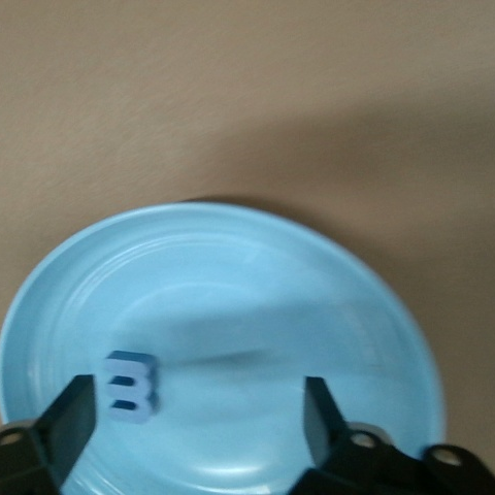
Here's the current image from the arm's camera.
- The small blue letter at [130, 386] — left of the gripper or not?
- yes
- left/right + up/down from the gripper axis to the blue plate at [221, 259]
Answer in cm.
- right: 0.9 centimetres, up: 5.8 centimetres
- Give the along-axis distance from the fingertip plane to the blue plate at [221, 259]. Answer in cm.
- 1.9 centimetres
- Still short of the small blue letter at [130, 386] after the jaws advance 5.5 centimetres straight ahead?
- no
